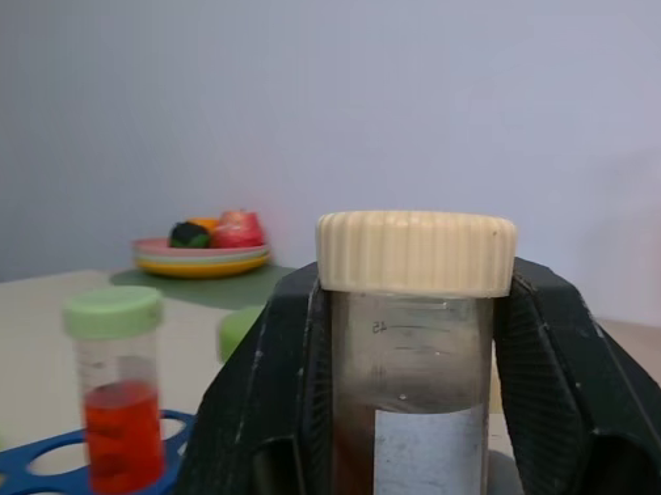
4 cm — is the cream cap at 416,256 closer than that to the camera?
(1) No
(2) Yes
(1) No
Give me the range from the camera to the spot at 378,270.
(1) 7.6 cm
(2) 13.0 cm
(1) 7.6 cm
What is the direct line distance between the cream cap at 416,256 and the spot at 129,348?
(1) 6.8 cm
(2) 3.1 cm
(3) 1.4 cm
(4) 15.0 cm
(4) 15.0 cm
